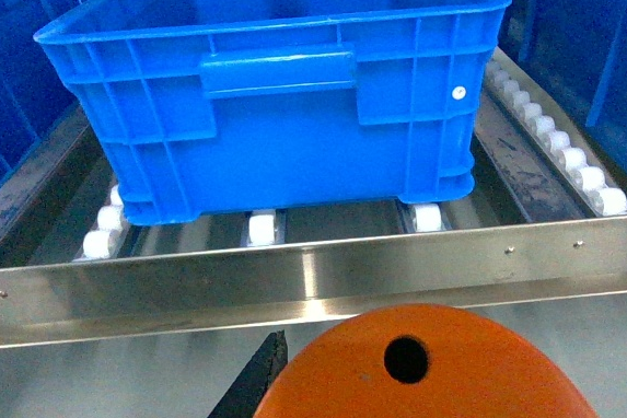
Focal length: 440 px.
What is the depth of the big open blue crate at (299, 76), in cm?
31.8
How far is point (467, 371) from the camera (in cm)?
6.8
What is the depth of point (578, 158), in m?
0.45
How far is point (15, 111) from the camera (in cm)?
48.5
